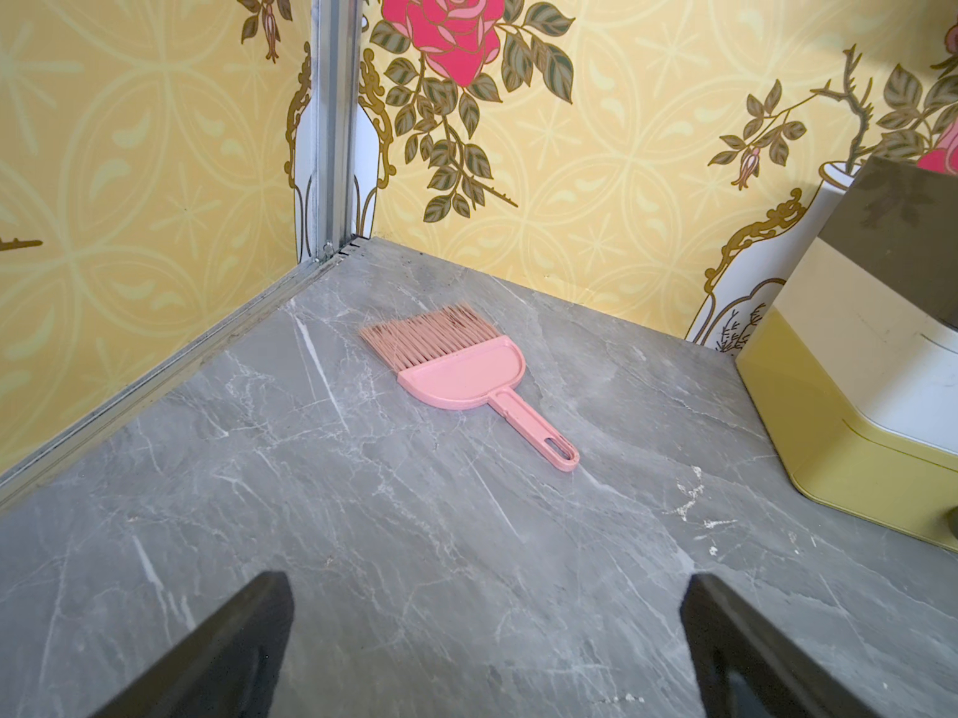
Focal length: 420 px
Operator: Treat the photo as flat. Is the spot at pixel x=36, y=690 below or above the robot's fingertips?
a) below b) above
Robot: a)
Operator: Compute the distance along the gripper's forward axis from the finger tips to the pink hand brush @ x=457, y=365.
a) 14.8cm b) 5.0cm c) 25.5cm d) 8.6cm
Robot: c)
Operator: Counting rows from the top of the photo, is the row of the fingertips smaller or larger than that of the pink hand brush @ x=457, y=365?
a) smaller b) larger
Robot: b)
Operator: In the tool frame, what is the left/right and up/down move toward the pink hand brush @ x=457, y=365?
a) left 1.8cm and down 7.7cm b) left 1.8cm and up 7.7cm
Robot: a)
